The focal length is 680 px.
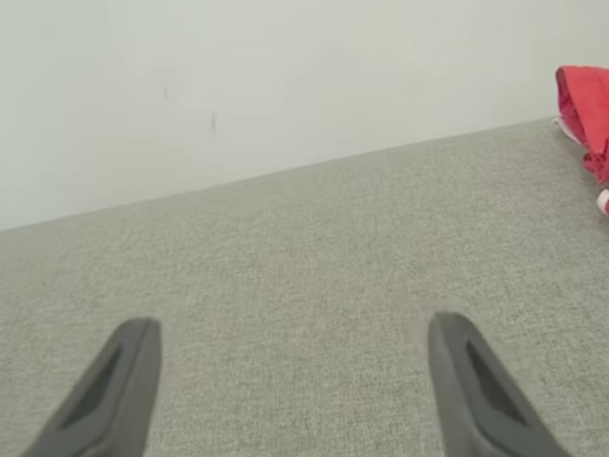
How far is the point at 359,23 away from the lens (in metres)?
0.603

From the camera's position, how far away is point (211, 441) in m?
0.229

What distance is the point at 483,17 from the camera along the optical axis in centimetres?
59.7

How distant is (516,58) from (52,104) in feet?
1.373

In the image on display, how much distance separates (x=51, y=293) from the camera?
34.9cm

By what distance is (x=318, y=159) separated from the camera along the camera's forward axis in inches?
25.59

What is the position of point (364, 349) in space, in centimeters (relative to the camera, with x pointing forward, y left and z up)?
(25.7, -2.4, -4.7)

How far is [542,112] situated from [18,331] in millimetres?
495

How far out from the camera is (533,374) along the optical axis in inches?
8.94

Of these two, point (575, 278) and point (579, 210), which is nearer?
point (575, 278)

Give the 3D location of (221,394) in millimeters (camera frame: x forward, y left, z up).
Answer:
(249, 31, -63)

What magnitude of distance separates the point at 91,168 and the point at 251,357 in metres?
0.449

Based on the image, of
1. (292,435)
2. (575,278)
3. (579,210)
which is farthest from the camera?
(579,210)

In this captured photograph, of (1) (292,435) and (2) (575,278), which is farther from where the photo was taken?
(2) (575,278)

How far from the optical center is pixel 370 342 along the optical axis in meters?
0.259

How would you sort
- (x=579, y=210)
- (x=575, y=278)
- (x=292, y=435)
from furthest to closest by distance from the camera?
(x=579, y=210)
(x=575, y=278)
(x=292, y=435)

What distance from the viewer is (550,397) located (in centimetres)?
21.7

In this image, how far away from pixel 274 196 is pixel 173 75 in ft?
0.834

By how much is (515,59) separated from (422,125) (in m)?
0.097

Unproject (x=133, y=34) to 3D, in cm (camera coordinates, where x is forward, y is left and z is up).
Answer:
(61.0, 14.7, 16.6)

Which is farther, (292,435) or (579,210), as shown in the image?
(579,210)

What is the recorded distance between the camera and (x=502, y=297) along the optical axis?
0.882 ft

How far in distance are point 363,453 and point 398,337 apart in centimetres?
5.9
